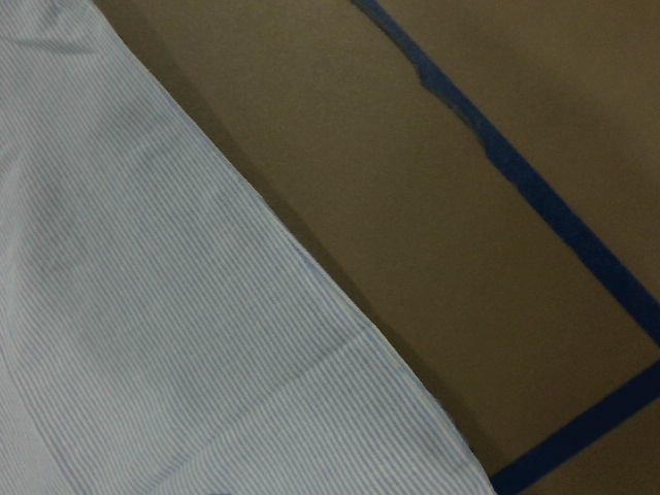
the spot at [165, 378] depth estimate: 22.0 centimetres.
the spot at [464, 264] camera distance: 19.0 centimetres.
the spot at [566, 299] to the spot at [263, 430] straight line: 13.4 centimetres.
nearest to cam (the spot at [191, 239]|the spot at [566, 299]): The spot at [566, 299].
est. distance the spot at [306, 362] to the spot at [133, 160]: 12.9 centimetres.
